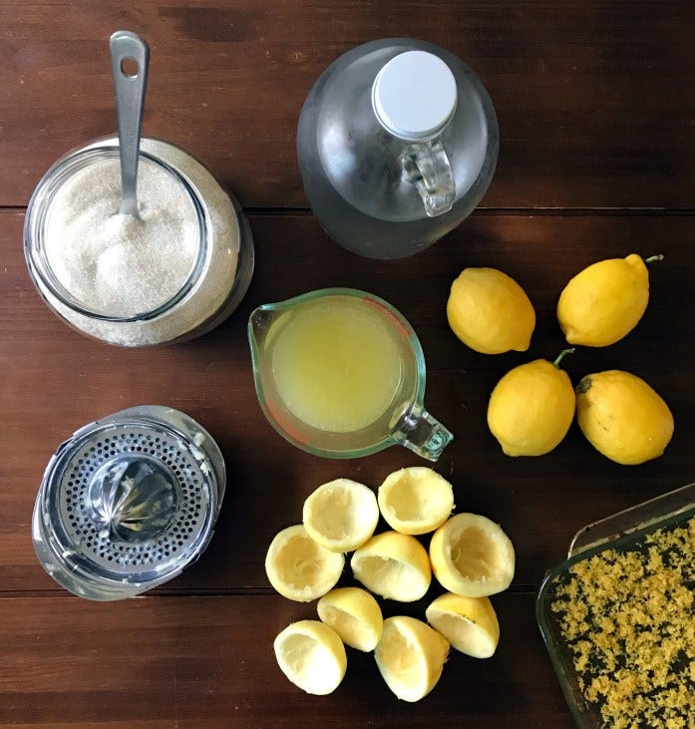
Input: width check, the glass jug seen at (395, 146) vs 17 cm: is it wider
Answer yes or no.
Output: No.
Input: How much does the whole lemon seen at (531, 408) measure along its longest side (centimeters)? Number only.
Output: 8.4
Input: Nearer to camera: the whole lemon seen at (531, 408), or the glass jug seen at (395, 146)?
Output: glass jug
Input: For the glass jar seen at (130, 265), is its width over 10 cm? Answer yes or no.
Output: Yes.
